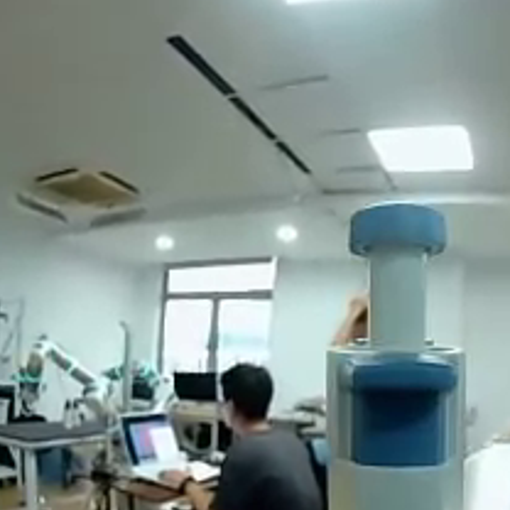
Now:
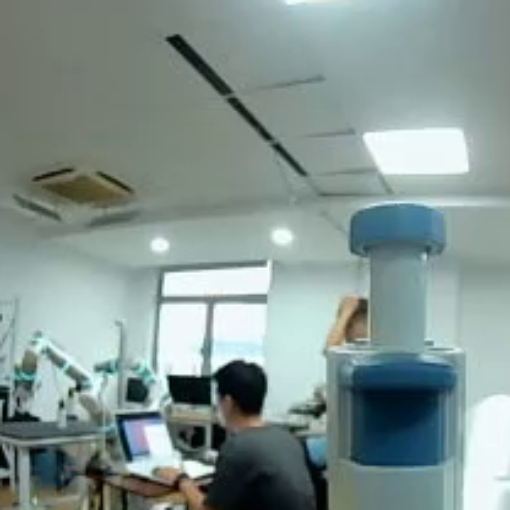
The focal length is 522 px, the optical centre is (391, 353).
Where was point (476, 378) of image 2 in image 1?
[478, 379]
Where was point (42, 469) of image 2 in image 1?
[49, 469]
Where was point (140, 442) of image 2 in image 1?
[146, 445]
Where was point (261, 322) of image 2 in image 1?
[266, 318]
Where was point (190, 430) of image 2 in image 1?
[196, 427]
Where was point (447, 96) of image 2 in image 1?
[450, 95]
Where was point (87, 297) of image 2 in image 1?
[92, 296]
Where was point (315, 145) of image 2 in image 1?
[319, 143]
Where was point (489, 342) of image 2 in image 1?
[494, 338]
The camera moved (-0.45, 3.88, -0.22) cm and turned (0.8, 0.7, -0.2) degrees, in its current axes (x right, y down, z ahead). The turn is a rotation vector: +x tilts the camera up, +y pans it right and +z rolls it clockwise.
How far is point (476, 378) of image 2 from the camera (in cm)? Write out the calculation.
In image 1: (478, 379)
Lens distortion: small
With the camera's turn undone = (478, 379) rotated by (-0.8, -0.7, 0.2) degrees = (471, 387)
Parallax in y = 387 - 378 = 9 px, too small to triangulate
Estimated depth: about 529.7 cm
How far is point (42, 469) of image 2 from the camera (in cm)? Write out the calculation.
In image 1: (49, 469)
Lens distortion: too large to triangulate
Estimated depth: about 383.8 cm
